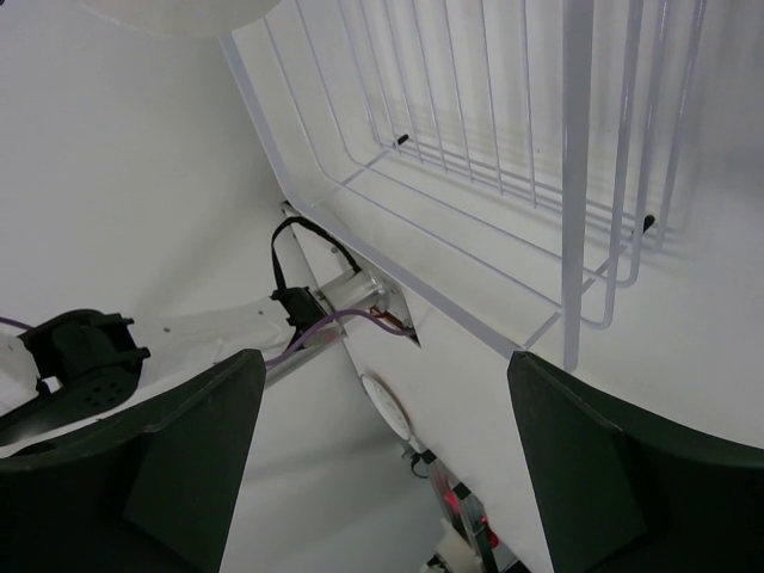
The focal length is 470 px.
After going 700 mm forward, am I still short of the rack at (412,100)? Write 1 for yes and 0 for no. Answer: 0
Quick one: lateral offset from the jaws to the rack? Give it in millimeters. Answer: Right by 24 mm.
